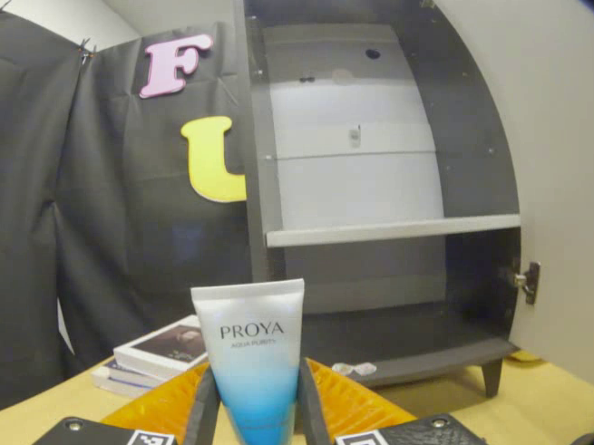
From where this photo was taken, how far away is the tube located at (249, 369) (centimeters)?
11.7
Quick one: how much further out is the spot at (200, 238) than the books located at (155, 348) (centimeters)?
40.2
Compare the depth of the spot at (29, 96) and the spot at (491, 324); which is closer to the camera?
spot at (491, 324)
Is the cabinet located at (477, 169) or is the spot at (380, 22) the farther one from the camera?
spot at (380, 22)
